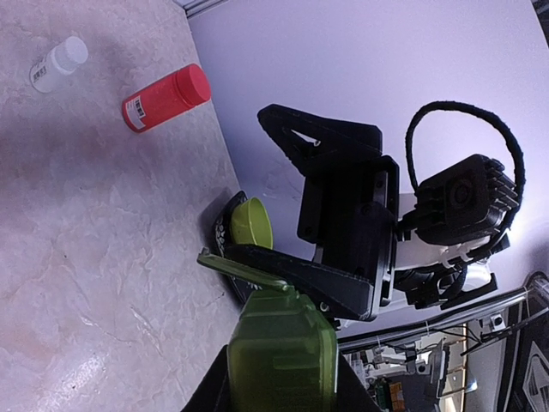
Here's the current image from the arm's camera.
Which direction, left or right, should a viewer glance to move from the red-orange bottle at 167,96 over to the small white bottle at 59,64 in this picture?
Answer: Left
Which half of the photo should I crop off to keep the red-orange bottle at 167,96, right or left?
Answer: Right
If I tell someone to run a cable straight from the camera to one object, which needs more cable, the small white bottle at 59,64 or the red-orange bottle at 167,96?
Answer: The red-orange bottle
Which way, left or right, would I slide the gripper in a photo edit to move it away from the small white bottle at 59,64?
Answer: Right
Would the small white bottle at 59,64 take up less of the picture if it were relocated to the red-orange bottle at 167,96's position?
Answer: Yes
